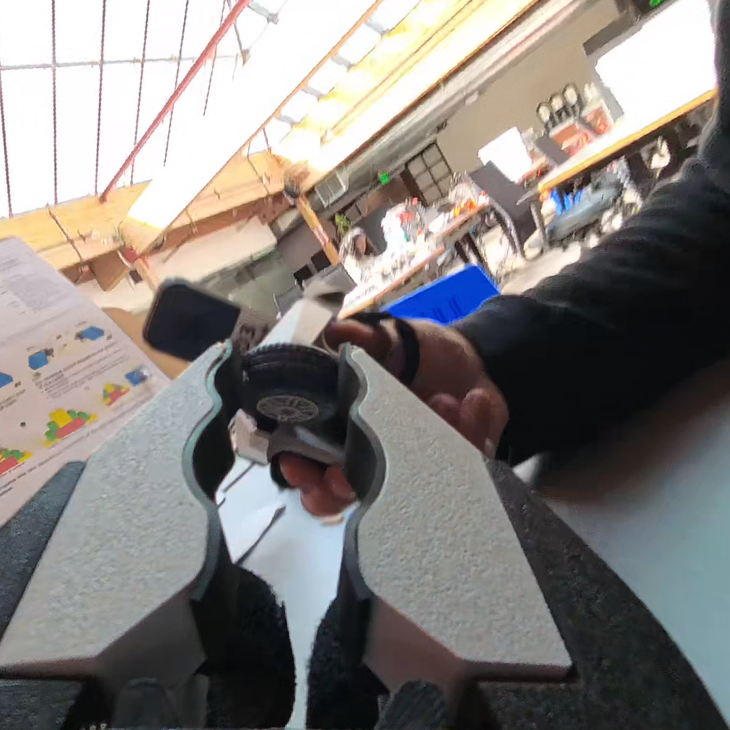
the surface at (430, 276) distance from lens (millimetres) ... 4437
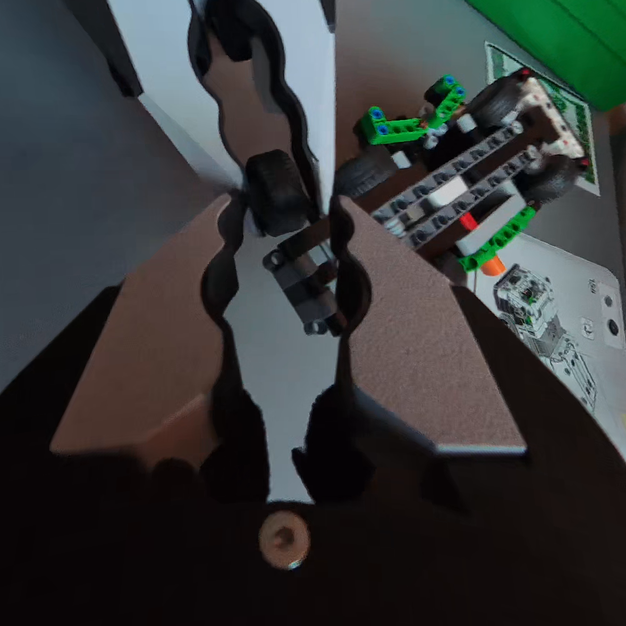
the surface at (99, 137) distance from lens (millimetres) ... 205
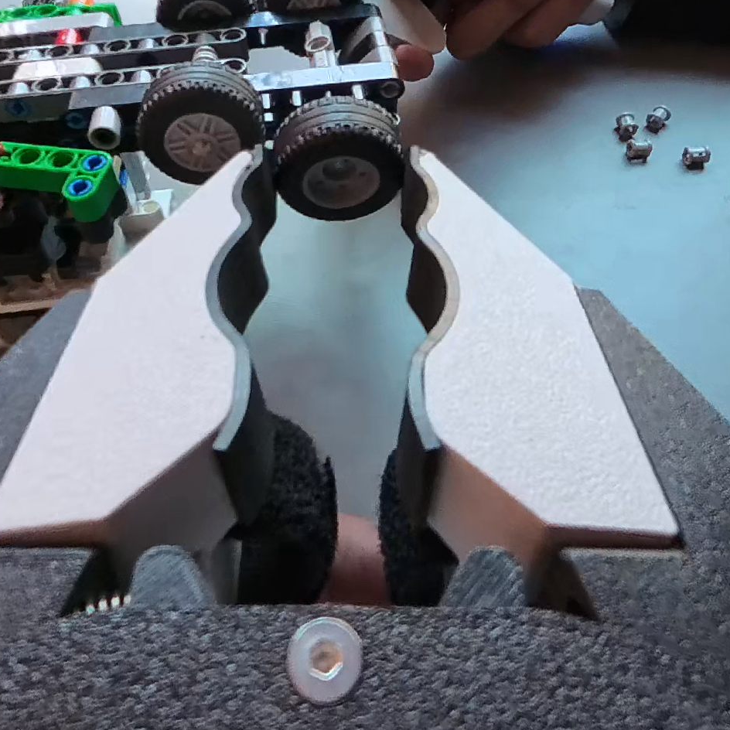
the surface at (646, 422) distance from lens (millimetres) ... 79
